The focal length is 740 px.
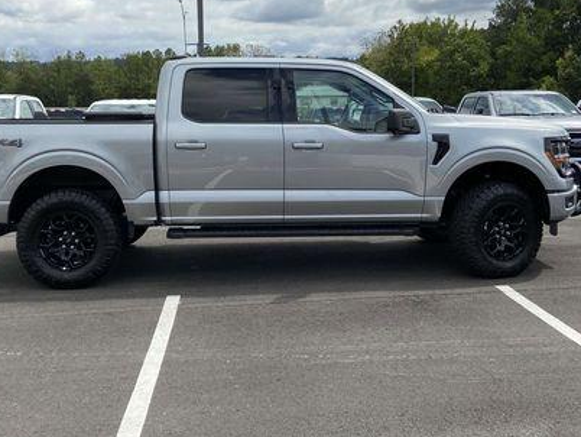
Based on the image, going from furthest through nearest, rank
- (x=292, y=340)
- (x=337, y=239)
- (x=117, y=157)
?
(x=337, y=239) → (x=117, y=157) → (x=292, y=340)

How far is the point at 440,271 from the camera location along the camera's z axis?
24.1 ft

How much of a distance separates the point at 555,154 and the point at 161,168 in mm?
3640

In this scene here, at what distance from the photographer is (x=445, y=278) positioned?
23.1 feet

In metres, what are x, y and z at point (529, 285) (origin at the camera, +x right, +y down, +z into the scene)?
(2.16, 0.60, 6.76)

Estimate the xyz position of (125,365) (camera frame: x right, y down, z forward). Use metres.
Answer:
(-1.08, 0.95, 4.87)

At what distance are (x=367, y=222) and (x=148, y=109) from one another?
31.8 ft

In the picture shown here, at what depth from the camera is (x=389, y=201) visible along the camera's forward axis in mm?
6691

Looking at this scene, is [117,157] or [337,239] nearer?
[117,157]

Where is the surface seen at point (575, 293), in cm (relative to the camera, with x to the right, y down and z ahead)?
(248, 64, 651)

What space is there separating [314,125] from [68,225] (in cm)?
237

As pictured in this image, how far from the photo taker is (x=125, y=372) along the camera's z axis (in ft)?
15.6

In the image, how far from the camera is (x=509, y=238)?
22.8 feet

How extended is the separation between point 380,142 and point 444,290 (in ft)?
4.68

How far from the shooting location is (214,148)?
254 inches

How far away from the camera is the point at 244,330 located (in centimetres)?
555

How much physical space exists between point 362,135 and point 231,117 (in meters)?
1.17

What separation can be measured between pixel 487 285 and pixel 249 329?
2411 millimetres

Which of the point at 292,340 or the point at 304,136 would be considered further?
the point at 304,136

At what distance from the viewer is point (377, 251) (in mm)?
8303

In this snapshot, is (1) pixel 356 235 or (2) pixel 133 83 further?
(2) pixel 133 83

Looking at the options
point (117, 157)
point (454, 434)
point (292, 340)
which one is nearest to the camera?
point (454, 434)

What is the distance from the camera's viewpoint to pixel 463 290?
6642 millimetres
